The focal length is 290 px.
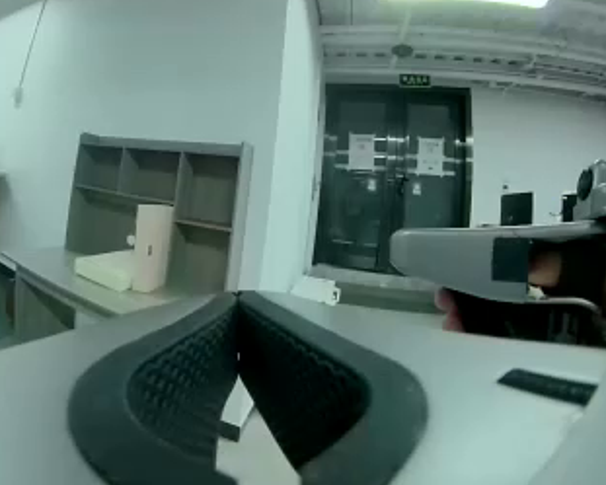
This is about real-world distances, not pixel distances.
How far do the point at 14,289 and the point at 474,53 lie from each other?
177.11 inches

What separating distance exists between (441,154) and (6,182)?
14.860ft

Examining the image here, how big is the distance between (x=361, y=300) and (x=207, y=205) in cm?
268.6

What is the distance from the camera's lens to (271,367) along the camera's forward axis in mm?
108

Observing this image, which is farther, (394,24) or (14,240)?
(394,24)

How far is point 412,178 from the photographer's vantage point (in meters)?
3.805

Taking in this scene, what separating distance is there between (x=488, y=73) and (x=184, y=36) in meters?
3.686

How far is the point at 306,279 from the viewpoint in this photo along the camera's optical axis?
2.250 meters

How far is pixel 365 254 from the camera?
3983 millimetres

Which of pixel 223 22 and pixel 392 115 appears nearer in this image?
pixel 223 22

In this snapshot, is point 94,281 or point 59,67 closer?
point 94,281

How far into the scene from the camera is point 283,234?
4.957 feet

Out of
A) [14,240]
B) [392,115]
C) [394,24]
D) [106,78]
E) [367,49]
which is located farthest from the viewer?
[392,115]

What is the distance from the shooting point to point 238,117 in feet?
3.602

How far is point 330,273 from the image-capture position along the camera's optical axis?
12.692 feet

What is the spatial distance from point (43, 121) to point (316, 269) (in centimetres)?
332.8

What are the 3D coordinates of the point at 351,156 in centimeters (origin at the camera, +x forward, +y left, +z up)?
(377.6, -65.9, 108.0)

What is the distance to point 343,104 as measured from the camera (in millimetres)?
3656

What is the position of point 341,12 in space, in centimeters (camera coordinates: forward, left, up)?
(221.2, -47.5, 204.9)

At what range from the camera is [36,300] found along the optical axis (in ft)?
3.295

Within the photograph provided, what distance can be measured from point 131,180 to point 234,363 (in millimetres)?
1284

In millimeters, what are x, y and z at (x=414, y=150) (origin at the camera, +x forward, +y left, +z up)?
(3746, -1482, 1117)

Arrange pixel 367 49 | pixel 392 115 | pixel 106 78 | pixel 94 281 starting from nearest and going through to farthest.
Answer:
pixel 94 281
pixel 106 78
pixel 367 49
pixel 392 115
